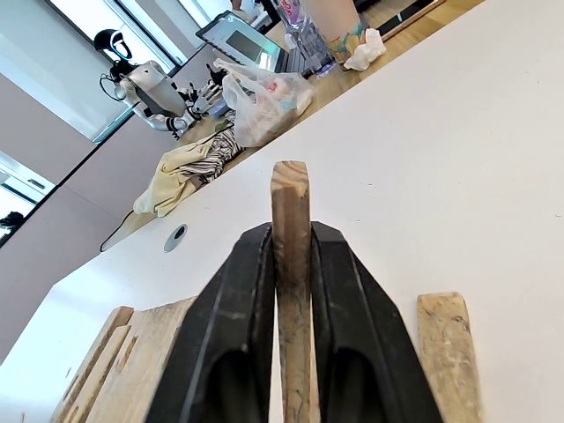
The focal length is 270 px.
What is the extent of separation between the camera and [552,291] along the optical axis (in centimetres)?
13.3

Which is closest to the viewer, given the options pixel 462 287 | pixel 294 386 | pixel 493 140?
pixel 294 386

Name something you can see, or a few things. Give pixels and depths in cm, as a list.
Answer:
- crossbar (291, 229): 8.1 cm

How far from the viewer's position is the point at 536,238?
153 mm

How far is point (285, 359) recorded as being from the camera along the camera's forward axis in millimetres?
101

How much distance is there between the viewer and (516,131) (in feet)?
0.66

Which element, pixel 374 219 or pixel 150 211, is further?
pixel 150 211

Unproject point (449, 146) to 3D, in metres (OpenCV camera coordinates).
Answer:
(0.140, -0.063, 0.231)

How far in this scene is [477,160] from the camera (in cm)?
20.7

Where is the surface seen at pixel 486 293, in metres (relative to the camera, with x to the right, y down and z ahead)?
(0.112, 0.041, 0.151)

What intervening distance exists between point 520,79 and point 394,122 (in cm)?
11.0

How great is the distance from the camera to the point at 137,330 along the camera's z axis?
13.02 inches

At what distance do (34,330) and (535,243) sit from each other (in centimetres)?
102.6

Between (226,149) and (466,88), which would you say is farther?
(226,149)

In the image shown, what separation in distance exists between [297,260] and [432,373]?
0.355 ft

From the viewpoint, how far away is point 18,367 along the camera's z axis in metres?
0.60

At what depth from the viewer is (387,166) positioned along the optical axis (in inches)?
10.35

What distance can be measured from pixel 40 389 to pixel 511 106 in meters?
0.77
